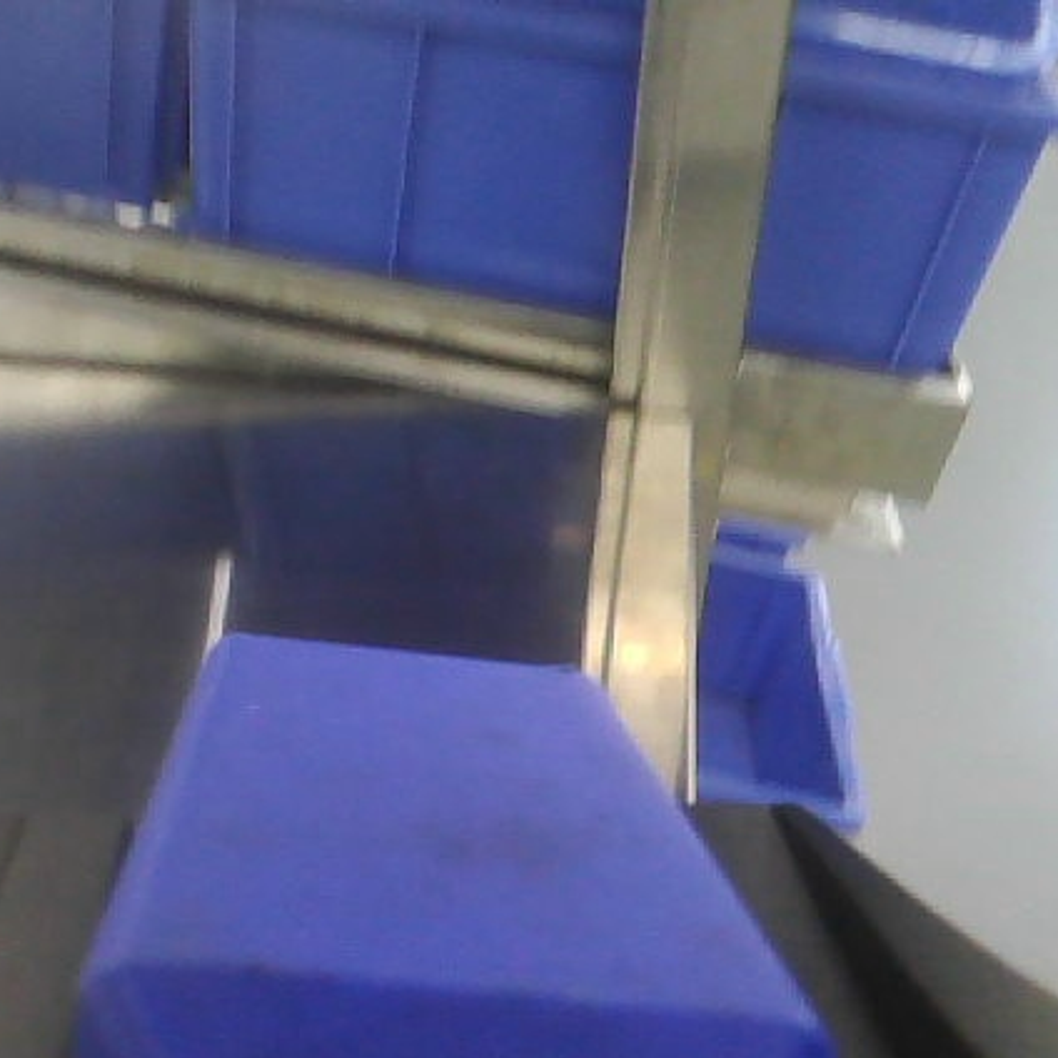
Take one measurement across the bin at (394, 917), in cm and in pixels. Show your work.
True size ~ 4.0 cm
Edge pixels: (106, 917), (747, 917)
Size in the image = 747 - 106 = 641 px
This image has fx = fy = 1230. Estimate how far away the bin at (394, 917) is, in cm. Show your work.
Distance = focal length * true size / size in the image = 1230 * 4.0 / 641 = 7.7 cm
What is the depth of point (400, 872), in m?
0.08
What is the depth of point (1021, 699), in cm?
161.1
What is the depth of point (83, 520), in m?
0.57
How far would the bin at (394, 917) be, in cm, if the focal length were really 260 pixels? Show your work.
Distance = focal length * true size / size in the image = 260 * 4.0 / 641 = 1.6 cm
